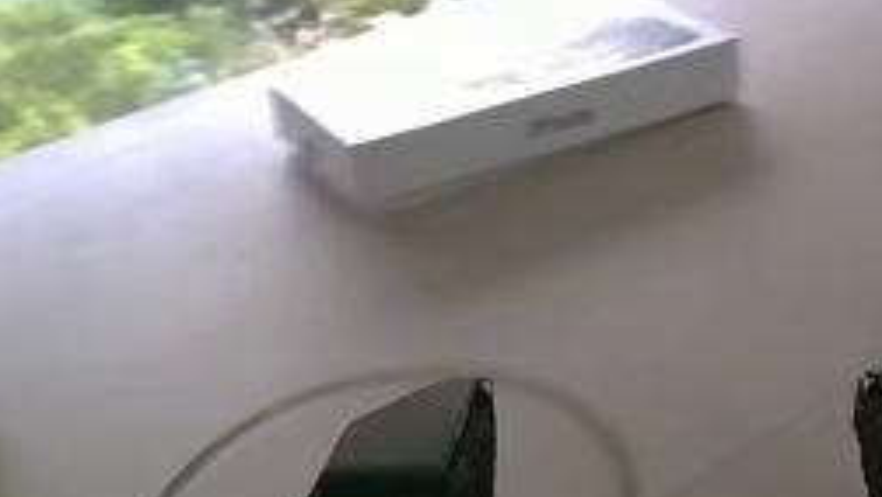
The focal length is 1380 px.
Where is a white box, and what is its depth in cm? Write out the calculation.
Position in the image: (505, 92)
Endpoints: (290, 151), (703, 18)
Size in the image = √((703 - 290)² + (151 - 18)²) = 434 px
True size ≈ 18.2 cm
Distance = focal length · true size / size in the image = 1380 · 18.2 / 434 = 57.9 cm
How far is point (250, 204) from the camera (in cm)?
53.0
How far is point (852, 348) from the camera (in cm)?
40.1
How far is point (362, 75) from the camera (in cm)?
56.1
